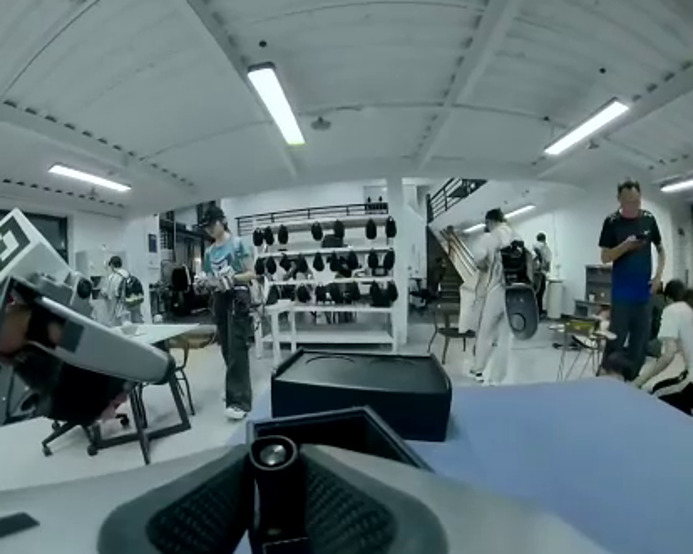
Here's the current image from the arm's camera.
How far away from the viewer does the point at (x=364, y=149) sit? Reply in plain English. Its depth is about 3.53 metres.
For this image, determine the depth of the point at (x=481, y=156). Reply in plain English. It's 3.73 metres away.
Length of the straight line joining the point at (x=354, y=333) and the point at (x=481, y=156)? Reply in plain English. Around 3.33 metres, point to point.
